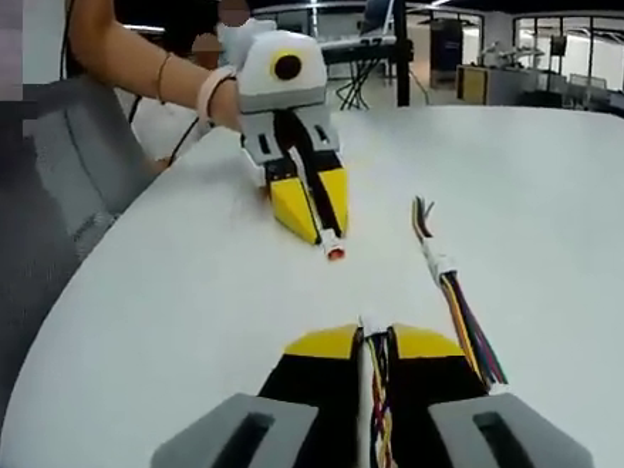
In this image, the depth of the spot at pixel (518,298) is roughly 0.13 m.
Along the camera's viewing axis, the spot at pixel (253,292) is 0.17 m out.
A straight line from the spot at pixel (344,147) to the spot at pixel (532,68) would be 5.56 m long.
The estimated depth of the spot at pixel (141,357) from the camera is 0.13 m.
